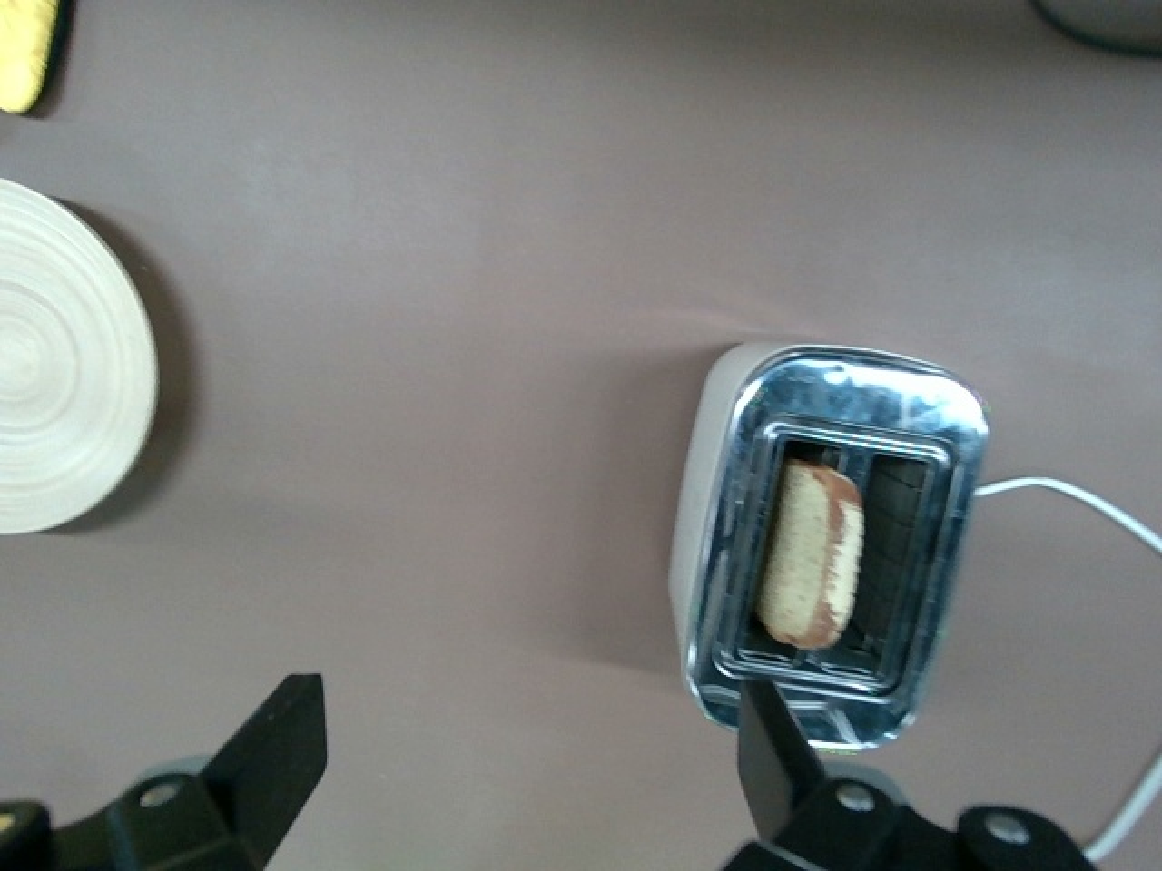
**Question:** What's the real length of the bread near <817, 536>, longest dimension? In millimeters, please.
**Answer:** 104 mm.

